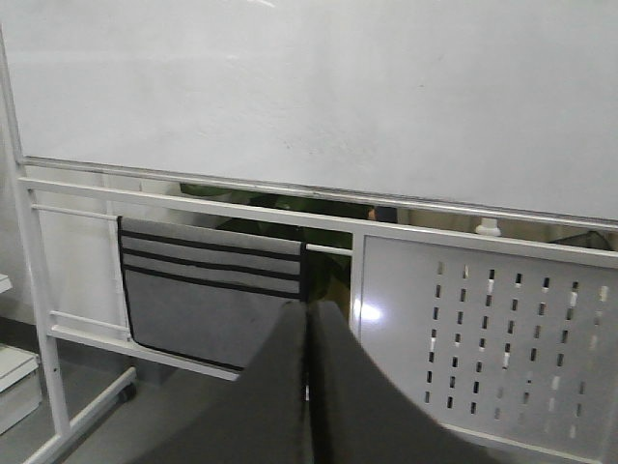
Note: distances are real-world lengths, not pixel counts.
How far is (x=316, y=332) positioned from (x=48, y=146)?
1.022 m

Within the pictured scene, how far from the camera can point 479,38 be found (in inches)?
26.18

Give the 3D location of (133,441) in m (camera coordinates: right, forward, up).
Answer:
(-0.480, 1.337, -0.619)

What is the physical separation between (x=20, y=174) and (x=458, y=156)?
875 mm

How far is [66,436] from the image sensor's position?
49.24 inches

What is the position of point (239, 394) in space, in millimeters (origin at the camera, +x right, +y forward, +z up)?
(-11, 76, -28)

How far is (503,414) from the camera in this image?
816 mm

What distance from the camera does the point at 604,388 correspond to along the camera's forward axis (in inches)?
29.40

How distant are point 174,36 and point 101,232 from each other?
805 mm

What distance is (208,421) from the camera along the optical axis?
0.068 meters

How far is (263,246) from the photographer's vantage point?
0.861m

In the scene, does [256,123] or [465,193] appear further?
[256,123]

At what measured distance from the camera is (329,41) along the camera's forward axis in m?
0.729

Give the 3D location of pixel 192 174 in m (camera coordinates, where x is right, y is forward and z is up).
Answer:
(-0.208, 0.871, 0.079)

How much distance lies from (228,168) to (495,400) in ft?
1.985

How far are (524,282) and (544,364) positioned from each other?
0.144 meters

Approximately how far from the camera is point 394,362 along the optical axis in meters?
0.858

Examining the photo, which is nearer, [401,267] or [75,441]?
[401,267]

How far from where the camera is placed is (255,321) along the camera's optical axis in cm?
90.9

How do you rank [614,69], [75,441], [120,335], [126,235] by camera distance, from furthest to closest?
[75,441]
[120,335]
[126,235]
[614,69]

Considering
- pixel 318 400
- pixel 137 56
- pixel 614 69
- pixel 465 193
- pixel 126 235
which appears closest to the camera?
pixel 318 400

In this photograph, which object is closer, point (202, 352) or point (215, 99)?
point (215, 99)

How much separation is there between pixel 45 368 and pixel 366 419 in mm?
1305
